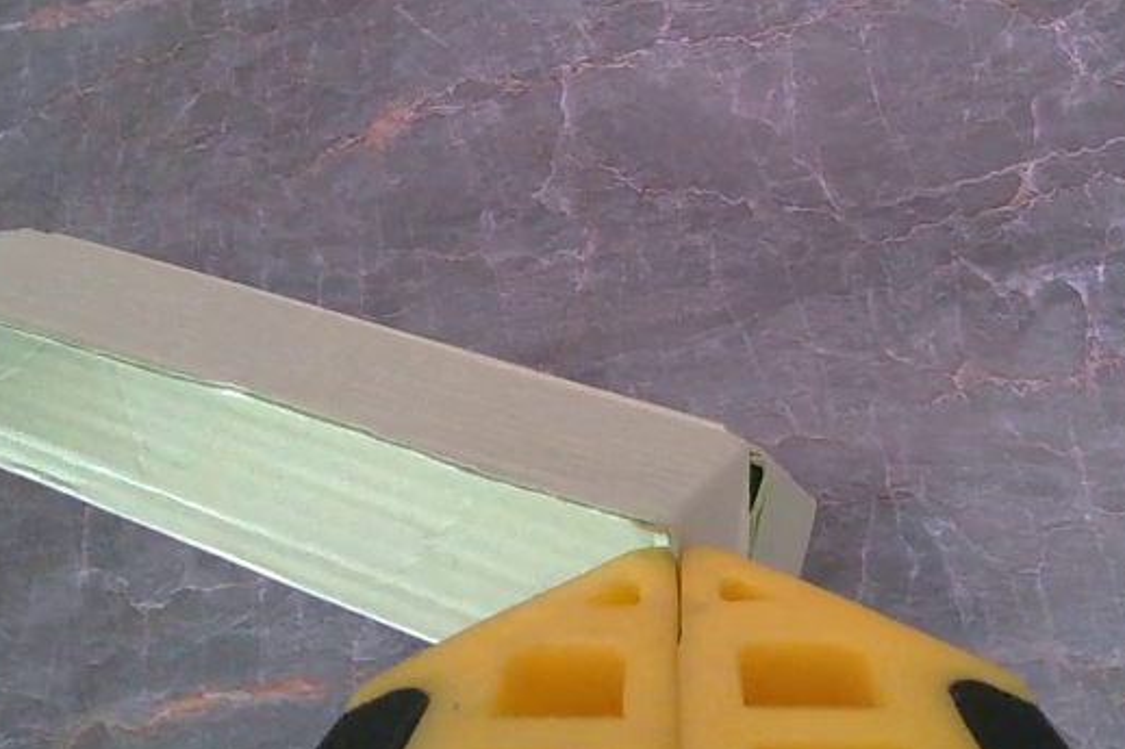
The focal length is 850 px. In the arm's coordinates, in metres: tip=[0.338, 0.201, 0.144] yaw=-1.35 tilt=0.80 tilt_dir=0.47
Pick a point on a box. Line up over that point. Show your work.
Box: at (418, 480)
Spot straight below the gripper: (807, 565)
Gap right in the picture ≈ -0.049 m
Gap up in the picture ≈ 0.014 m
Picture right, in the arm's axes = (cos(yaw), sin(yaw)) = (cos(-1.35), sin(-1.35)) = (0.219, -0.976)
Picture up, in the arm's axes = (-sin(yaw), cos(yaw)) = (0.976, 0.219)
Move = gap right · picture right + gap up · picture up = -0.049 · (0.219, -0.976) + 0.014 · (0.976, 0.219) = (0.003, 0.051) m
Goal = tip + move = (0.338, 0.201) + (0.003, 0.051) = (0.341, 0.252) m
Distance to move = √(0.003² + 0.051²) = 0.051 m
Already lined up (within 0.02 m)? 0.051 ≥ 0.02, so no
